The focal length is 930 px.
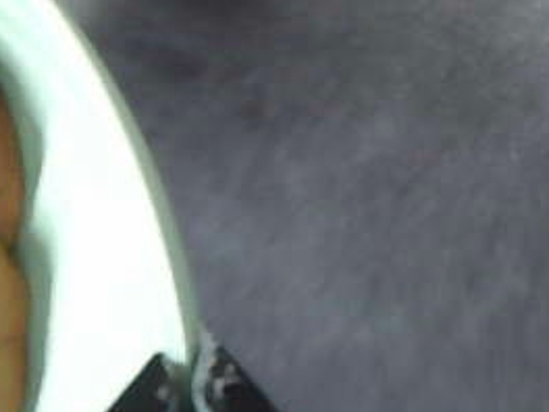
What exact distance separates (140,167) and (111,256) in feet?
0.102

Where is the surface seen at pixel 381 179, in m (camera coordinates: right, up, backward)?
(0.031, 0.008, -0.277)

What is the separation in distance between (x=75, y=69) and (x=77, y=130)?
24 millimetres

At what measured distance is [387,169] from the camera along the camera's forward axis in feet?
0.907

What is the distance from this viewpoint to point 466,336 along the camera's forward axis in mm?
262

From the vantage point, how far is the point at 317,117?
287 millimetres

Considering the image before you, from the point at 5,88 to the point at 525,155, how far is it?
15.6cm

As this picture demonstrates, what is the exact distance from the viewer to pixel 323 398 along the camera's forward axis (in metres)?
0.270

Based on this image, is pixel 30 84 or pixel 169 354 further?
pixel 30 84

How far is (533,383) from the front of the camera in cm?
25.6

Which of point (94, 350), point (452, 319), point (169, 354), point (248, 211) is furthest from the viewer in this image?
point (248, 211)

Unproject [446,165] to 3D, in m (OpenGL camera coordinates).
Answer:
(0.048, 0.012, -0.272)

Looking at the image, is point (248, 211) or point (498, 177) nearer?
point (498, 177)

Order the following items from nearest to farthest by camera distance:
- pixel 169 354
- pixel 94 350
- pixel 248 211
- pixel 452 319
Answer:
pixel 169 354, pixel 94 350, pixel 452 319, pixel 248 211

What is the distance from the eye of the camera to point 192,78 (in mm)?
305

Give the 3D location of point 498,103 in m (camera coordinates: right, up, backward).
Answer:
(0.063, 0.029, -0.271)

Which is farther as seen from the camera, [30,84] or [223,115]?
[223,115]

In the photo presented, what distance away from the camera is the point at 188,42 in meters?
0.308

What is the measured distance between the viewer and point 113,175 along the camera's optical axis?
0.149 meters

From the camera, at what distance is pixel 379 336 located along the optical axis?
0.881 feet

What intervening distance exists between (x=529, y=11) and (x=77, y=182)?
167mm

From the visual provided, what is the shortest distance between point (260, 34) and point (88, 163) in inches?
6.18

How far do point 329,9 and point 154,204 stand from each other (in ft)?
0.598
